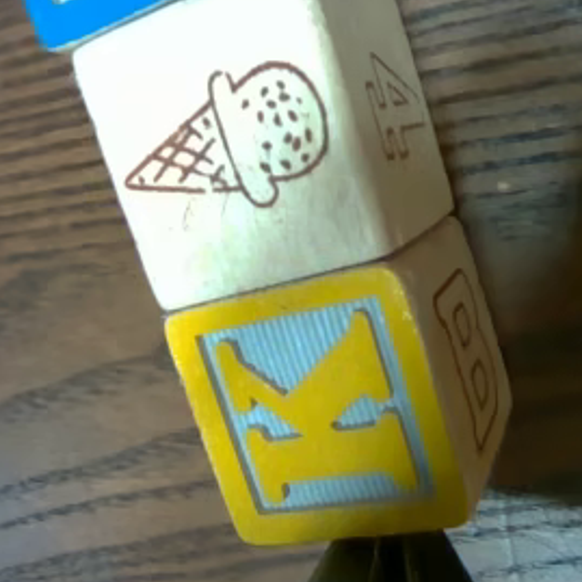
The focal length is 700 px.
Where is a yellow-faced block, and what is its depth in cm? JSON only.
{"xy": [338, 364], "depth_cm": 7.7}
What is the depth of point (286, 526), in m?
0.08
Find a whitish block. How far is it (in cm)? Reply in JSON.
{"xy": [252, 91], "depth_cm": 7.3}
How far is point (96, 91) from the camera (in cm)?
7.9
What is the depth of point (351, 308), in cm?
7.5
